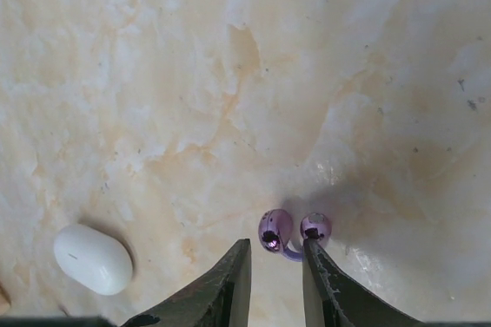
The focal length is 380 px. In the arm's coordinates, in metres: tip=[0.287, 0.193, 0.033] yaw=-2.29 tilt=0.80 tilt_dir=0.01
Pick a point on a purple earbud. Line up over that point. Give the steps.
Purple earbud: at (275, 225)
Spot straight below the gripper: (282, 243)
Gap right in the image ≈ -0.005 m
Gap up in the image ≈ 0.006 m
Image right, in the arm's axes = (cos(yaw), sin(yaw)) = (cos(-2.29), sin(-2.29)) = (-0.659, -0.752)
Image up, in the arm's axes = (-sin(yaw), cos(yaw)) = (0.752, -0.659)
Move = gap right * image right + gap up * image up = -0.005 * (-0.659, -0.752) + 0.006 * (0.752, -0.659) = (0.008, 0.000) m
Goal = tip + move = (0.287, 0.193) + (0.008, 0.000) = (0.295, 0.193) m
Distance to move = sqrt(0.008^2 + 0.000^2) = 0.008 m
Lined up to begin with (within 0.02 m)? 0.008 < 0.02, so yes
